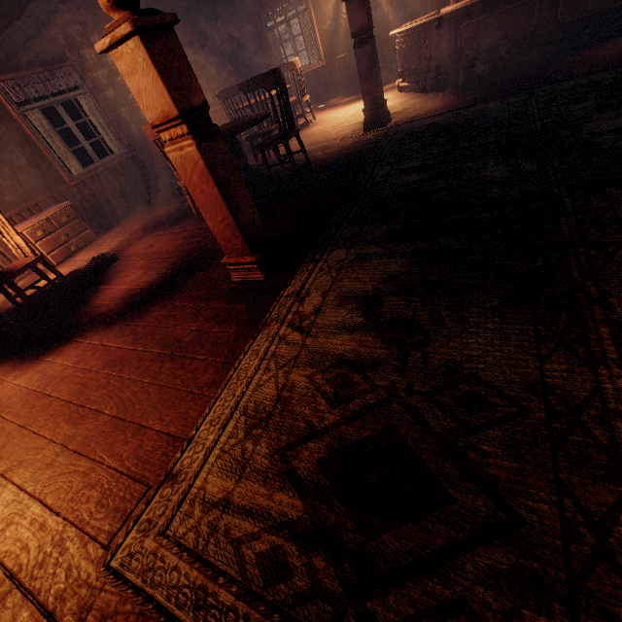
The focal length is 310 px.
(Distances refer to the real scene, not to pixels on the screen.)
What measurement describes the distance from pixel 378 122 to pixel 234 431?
17.8 feet

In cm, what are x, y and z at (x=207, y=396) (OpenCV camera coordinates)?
(-59, 49, 177)

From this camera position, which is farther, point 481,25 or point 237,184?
point 481,25

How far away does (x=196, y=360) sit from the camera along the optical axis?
6.72 ft

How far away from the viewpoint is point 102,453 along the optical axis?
67.2 inches

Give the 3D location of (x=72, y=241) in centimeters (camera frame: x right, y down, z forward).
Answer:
(-396, -115, 516)

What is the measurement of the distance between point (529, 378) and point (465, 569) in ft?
2.37

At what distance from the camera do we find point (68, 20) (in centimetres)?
561

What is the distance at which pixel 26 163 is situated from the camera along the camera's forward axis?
16.9ft

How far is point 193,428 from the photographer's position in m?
1.62

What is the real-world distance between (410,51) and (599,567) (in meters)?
7.52

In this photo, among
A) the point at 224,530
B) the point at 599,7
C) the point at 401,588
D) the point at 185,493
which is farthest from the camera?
the point at 599,7

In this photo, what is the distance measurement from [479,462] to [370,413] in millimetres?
430

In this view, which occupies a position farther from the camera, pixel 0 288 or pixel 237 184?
pixel 0 288

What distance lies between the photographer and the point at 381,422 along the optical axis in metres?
1.30

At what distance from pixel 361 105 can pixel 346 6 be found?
2315 mm

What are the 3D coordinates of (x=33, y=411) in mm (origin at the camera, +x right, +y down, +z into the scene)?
(-1973, 715, 2211)

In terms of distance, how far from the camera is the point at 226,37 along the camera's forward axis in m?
8.99

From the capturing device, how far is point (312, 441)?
1.34 metres

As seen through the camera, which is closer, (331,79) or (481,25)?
(481,25)

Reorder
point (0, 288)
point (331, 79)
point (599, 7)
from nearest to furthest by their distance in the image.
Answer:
1. point (0, 288)
2. point (599, 7)
3. point (331, 79)

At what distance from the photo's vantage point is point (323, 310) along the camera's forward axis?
76.8 inches

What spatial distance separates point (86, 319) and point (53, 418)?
1314 millimetres
